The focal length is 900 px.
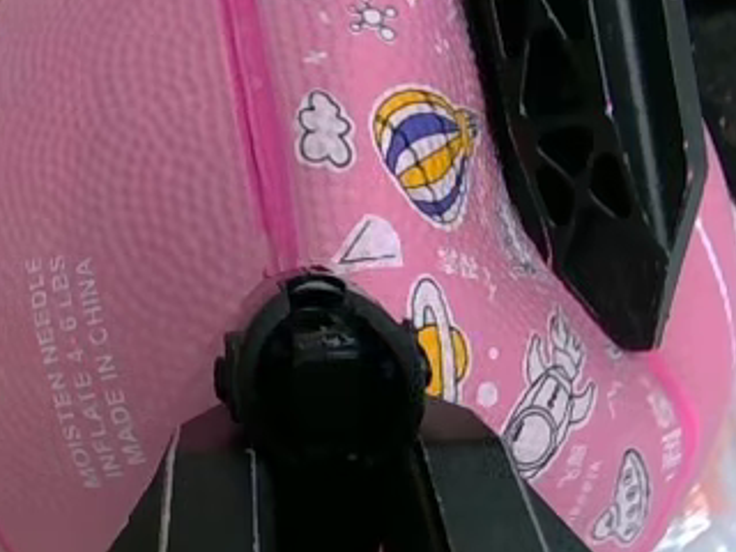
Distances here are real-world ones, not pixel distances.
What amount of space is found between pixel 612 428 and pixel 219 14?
0.079m

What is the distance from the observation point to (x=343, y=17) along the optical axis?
11.9cm

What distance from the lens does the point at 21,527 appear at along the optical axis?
121 millimetres

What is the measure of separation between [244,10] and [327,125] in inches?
0.74

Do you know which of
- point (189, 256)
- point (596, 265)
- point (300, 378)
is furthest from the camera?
point (596, 265)

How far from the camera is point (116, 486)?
10.8 cm

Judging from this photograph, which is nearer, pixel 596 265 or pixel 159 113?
pixel 159 113

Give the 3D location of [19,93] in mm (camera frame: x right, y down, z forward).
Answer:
(-48, -26, 121)

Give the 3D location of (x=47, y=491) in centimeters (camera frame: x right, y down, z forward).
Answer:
(-4.3, 2.9, 11.4)

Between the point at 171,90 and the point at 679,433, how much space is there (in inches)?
3.62

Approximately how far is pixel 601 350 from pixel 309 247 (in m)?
0.054

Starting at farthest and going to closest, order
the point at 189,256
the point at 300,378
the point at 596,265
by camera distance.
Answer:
the point at 596,265 > the point at 189,256 > the point at 300,378

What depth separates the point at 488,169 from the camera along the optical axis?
5.18 inches

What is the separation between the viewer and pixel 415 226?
0.372ft

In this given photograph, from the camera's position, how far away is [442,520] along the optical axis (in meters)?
0.071

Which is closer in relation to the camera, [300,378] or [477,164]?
[300,378]

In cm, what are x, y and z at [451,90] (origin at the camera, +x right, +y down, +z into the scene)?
(1.1, -2.5, 12.8)

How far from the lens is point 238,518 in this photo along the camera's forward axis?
0.232ft

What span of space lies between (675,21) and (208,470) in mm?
98

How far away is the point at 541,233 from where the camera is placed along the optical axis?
0.138 meters

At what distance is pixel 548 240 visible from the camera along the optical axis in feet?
0.453

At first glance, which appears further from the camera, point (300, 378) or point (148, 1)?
point (148, 1)
